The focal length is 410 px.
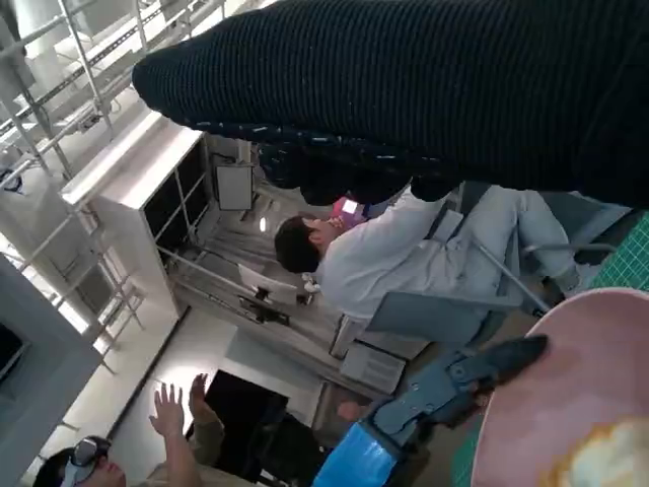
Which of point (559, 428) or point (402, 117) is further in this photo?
point (559, 428)

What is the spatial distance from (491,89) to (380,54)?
0.077 ft

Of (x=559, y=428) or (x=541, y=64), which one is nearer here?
(x=541, y=64)

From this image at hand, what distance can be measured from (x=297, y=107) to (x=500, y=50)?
43 mm

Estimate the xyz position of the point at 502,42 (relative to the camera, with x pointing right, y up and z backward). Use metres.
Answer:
(0.035, 0.039, -0.078)

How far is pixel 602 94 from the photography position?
2.90 inches

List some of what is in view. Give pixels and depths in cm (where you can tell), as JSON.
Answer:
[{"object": "glove", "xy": [456, 91], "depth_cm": 8.3}, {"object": "bread", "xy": [604, 463]}]

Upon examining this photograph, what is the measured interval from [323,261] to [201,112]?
1.134 metres

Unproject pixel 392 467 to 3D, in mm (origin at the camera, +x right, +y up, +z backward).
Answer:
(39, -127, -230)

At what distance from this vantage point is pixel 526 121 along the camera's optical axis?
0.266 ft

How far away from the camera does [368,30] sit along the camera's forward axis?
86mm

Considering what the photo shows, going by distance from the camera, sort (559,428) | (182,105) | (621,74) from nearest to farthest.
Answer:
1. (621,74)
2. (182,105)
3. (559,428)

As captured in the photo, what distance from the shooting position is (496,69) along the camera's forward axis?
0.261 feet

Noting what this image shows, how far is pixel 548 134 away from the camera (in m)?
0.081

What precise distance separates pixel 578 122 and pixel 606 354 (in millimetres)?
225

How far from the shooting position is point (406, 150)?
0.091 metres

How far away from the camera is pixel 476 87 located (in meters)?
0.082

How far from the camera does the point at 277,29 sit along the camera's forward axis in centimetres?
8.9
